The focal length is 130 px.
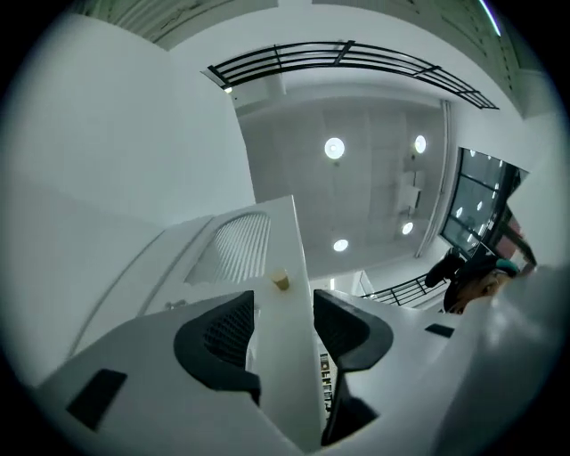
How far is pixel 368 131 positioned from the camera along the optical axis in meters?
3.17

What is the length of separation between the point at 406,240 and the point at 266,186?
6664 mm

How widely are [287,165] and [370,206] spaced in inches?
132.23

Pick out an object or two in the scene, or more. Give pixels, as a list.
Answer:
- knob (280, 282)

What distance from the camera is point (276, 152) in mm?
3754

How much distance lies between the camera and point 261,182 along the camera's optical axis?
169.42 inches

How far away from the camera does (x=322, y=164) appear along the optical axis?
3.90 meters

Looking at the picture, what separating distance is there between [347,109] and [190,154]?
4.29m

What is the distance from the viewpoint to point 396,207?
14.378ft

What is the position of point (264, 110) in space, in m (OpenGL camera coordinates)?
(-0.499, 2.938, -2.776)

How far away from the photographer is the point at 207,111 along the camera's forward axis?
0.93 m

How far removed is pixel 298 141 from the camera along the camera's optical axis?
11.617ft

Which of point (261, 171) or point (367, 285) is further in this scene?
point (367, 285)

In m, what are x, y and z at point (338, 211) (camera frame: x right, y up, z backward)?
(1.968, 0.557, -4.695)

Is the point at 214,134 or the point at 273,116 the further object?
the point at 273,116

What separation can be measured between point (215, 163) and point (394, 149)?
5220 millimetres

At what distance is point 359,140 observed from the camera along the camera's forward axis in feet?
10.98

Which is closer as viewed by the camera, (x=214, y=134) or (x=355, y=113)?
(x=214, y=134)
